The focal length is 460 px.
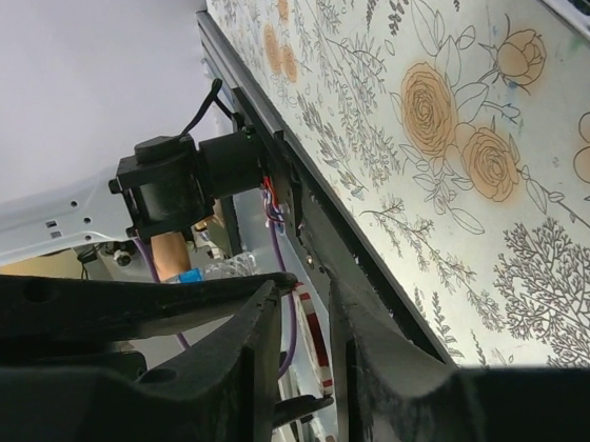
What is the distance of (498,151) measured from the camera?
0.156 metres

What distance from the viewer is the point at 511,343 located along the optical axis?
7.11 inches

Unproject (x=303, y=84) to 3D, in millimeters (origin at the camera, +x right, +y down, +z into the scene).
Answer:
(7, -96, 324)

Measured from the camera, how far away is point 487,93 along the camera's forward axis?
153mm

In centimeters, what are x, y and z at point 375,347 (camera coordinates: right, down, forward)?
(1.5, 2.4, 8.5)

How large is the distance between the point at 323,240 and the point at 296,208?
5.0 centimetres

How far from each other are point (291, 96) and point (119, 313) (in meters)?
0.260

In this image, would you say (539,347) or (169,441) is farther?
(539,347)

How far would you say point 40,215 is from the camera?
41.2cm

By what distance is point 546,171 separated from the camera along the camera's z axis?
138 mm

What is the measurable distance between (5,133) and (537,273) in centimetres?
74.6

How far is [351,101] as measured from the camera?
0.848 ft

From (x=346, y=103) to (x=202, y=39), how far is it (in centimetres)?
49.2

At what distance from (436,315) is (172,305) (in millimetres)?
145

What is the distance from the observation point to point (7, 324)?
12.8 cm

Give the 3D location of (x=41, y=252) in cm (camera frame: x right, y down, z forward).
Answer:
(-23.4, 2.9, 42.5)

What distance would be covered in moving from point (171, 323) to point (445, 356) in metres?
0.156

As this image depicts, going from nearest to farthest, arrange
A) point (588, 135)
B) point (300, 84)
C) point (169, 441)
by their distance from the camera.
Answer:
point (169, 441), point (588, 135), point (300, 84)

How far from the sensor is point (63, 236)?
424 mm

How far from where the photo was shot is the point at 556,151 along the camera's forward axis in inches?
5.20

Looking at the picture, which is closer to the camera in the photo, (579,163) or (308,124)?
(579,163)

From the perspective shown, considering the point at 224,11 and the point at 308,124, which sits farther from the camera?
the point at 224,11

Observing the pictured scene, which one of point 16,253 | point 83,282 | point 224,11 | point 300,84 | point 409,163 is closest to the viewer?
point 83,282
